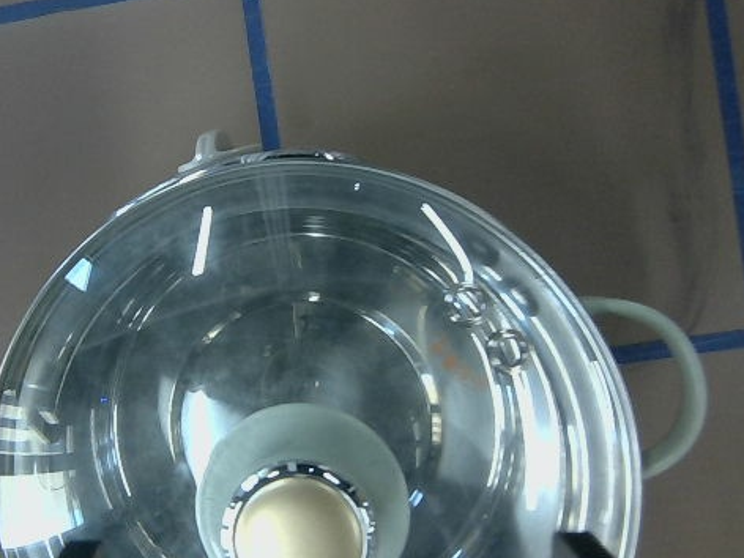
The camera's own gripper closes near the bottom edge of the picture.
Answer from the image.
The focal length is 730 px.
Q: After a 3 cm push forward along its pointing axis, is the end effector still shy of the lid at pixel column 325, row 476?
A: Yes.
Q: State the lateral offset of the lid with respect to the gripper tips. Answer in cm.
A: Right 0.4 cm.
